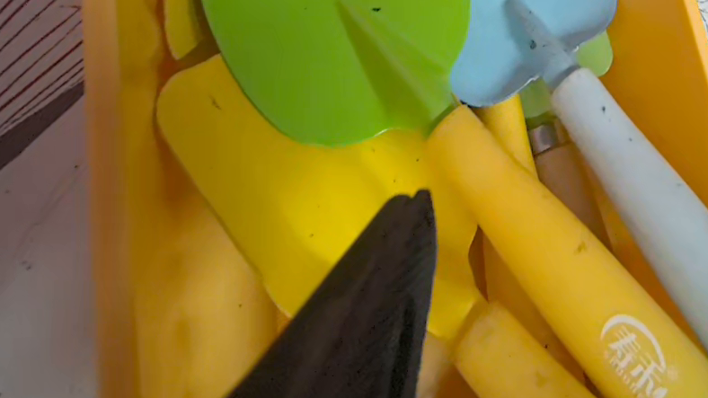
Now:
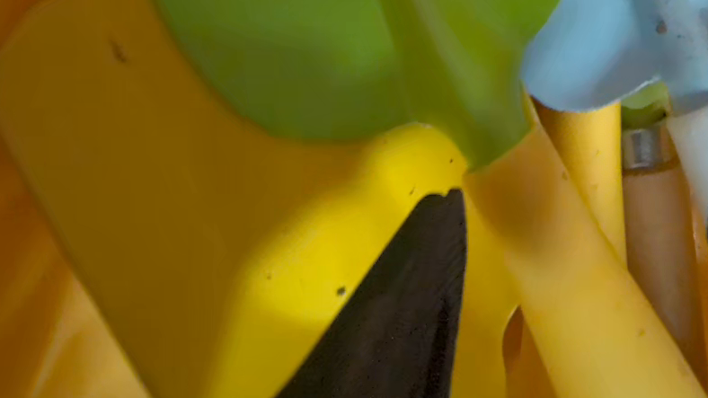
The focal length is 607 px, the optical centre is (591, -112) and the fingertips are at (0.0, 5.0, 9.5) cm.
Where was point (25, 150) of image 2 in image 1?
[178, 150]
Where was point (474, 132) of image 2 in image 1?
[430, 123]
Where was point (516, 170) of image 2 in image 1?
[461, 141]
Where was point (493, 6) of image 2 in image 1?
[428, 50]
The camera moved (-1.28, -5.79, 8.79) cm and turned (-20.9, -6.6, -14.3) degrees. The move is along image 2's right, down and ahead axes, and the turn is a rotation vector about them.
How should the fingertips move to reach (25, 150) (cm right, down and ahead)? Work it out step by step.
In image 1: (178, 150)
Lens distortion: small
Without the rotation = (178, 150) rotated by (20.9, 6.6, 14.3) degrees = (272, -180)
Disparity in y = -180 - 150 = -330 px
Pixels from centre = -180 - (-112) = -68 px
Depth = (focal length * move down - pixels from centre * move ahead) / disparity = (607 * (-5.79) - (-68) * 8.79) / (-330) = (-3514.53 - (-597.72)) / (-330) = -2916.81 / (-330) = 8.8 cm
Right of the camera ~ -8.2 cm
Down from the camera ~ 3.6 cm
From the fingertips = (right, down, depth) - fingertips = (-8.2, 3.6, 8.8) - (0.0, 5.0, 9.5) = (-8.2, -1.4, -0.7) cm
Is that point where the fingertips would close? no
